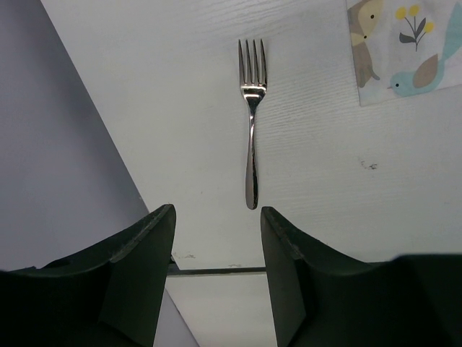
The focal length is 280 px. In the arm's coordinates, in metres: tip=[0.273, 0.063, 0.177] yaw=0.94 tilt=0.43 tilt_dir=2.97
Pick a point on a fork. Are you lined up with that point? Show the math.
Fork: pixel (250, 123)
Spot straight below the gripper: (255, 120)
Gap right in the image ~ -0.006 m
Gap up in the image ~ -0.004 m
Image right, in the arm's axes = (cos(yaw), sin(yaw)) = (cos(0.94), sin(0.94)) = (0.590, 0.808)
Image up, in the arm's axes = (-sin(yaw), cos(yaw)) = (-0.808, 0.590)
Move = gap right * image right + gap up * image up = -0.006 * (0.590, 0.808) + (-0.004) * (-0.808, 0.590) = (0.000, -0.007) m
Goal = tip + move = (0.273, 0.063) + (0.000, -0.007) = (0.273, 0.056) m
Length of the move = sqrt(0.000**2 + (-0.007)**2) = 0.007 m
Lined up (within 0.02 m)? 0.007 < 0.02, so yes
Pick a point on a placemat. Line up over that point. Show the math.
Placemat: pixel (405, 50)
Spot straight below the gripper: (255, 120)
Gap right in the image ~ 0.121 m
Gap up in the image ~ 0.068 m
Image right, in the arm's axes = (cos(yaw), sin(yaw)) = (cos(0.94), sin(0.94)) = (0.590, 0.808)
Image up, in the arm's axes = (-sin(yaw), cos(yaw)) = (-0.808, 0.590)
Move = gap right * image right + gap up * image up = 0.121 * (0.590, 0.808) + 0.068 * (-0.808, 0.590) = (0.016, 0.138) m
Goal = tip + move = (0.273, 0.063) + (0.016, 0.138) = (0.289, 0.201) m
Length of the move = sqrt(0.016**2 + 0.138**2) = 0.139 m
Lined up already (within 0.02 m)? 0.139 >= 0.02, so no
